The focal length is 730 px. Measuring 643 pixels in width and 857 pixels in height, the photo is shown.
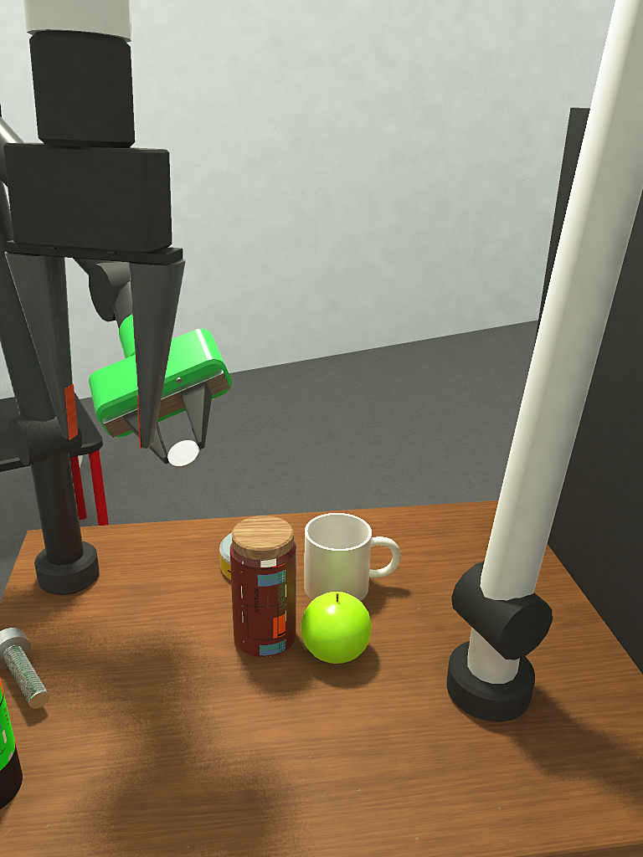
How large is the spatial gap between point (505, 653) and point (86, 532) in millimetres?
584

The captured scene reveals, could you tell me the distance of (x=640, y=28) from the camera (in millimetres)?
489

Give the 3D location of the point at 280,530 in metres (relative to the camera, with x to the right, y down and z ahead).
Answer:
(-0.042, 0.104, 0.749)

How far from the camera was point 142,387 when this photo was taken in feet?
1.359

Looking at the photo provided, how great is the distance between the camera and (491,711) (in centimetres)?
70.0

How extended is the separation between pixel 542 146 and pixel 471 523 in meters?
3.581

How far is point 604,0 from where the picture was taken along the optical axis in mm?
3843

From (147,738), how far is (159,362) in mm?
434

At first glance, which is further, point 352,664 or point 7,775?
point 352,664

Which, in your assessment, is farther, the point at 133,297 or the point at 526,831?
the point at 526,831

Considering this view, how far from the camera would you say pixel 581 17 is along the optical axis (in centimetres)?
381.4

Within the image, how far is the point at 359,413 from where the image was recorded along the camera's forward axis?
3.238 meters

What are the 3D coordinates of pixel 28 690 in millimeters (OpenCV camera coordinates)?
(-280, 251, 701)

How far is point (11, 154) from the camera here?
1.209 ft

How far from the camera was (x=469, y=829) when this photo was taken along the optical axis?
1.992 feet

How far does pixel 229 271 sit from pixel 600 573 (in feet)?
9.314

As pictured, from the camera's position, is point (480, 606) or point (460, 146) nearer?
point (480, 606)
